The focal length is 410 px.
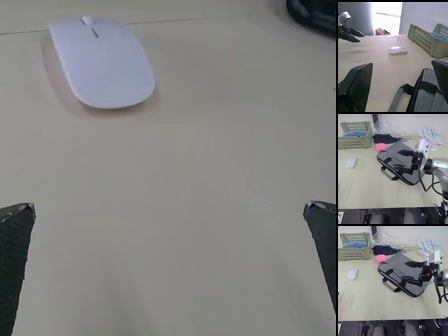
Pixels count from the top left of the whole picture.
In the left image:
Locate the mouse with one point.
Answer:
[100, 61]

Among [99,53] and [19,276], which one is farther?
[99,53]

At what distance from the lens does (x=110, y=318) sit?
161 mm

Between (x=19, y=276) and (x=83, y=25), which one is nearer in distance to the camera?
(x=19, y=276)

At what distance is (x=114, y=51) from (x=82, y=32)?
0.032m

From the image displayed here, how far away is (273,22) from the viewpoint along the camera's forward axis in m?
0.420

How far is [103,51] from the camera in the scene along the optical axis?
291mm

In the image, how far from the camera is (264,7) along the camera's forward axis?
0.440 m

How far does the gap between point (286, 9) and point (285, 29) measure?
0.103ft

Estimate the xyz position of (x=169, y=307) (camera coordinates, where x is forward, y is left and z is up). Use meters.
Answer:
(0.168, -0.001, -0.059)

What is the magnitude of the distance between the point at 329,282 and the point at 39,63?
0.271m

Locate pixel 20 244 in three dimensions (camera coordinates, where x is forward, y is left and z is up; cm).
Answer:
(8.9, 3.4, -1.7)

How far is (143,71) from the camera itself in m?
0.287

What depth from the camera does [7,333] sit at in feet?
0.257

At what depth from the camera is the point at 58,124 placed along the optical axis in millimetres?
259

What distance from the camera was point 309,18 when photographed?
40.4 cm

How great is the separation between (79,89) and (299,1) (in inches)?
10.32
